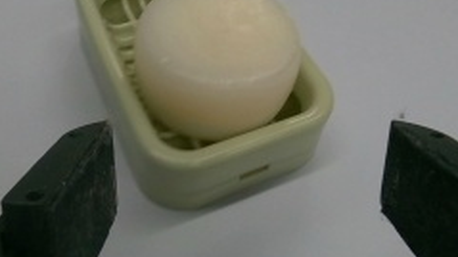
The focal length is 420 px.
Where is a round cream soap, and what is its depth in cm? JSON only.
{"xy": [217, 43], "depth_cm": 15.8}
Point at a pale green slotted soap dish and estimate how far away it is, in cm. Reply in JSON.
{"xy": [188, 171], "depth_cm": 15.0}
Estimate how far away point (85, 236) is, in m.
0.080
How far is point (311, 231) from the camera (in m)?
0.170
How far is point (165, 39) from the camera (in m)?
0.159
